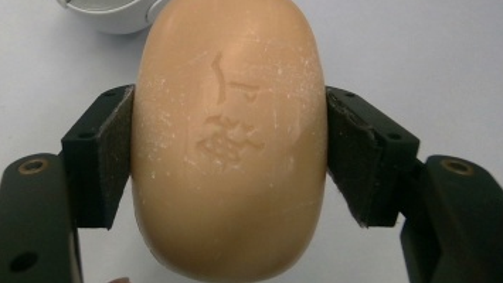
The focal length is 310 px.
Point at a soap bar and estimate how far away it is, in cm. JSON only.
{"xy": [228, 118], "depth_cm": 7.4}
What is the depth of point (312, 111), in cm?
8.1
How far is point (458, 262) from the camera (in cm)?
5.0
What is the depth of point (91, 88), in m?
0.209
